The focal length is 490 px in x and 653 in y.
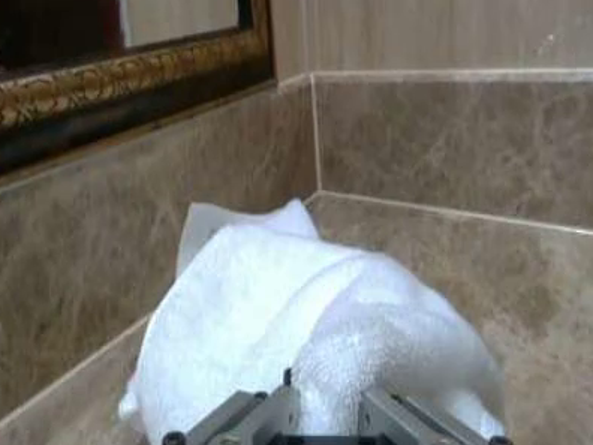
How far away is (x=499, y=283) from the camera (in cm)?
43.2

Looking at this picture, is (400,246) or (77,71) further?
(400,246)

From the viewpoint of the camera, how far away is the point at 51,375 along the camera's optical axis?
0.364m

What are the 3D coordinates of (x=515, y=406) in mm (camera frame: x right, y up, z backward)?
(139, -88, -311)

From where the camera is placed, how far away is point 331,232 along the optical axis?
0.556 meters

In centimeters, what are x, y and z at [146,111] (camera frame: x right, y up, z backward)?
(-13.0, 7.1, -41.6)

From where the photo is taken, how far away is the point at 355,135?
611 millimetres

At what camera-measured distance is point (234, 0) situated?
51.9 cm

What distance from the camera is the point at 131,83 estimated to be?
1.299 ft

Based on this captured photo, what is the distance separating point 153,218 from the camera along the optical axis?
17.08 inches

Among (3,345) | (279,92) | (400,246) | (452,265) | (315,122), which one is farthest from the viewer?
(315,122)

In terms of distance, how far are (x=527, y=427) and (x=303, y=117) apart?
0.398m

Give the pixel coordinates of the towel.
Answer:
[304, 321]

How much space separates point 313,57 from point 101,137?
0.321 metres

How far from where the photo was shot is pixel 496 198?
1.739 ft

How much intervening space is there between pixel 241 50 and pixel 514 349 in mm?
329

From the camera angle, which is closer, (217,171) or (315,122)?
(217,171)

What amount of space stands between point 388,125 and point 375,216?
0.276 feet
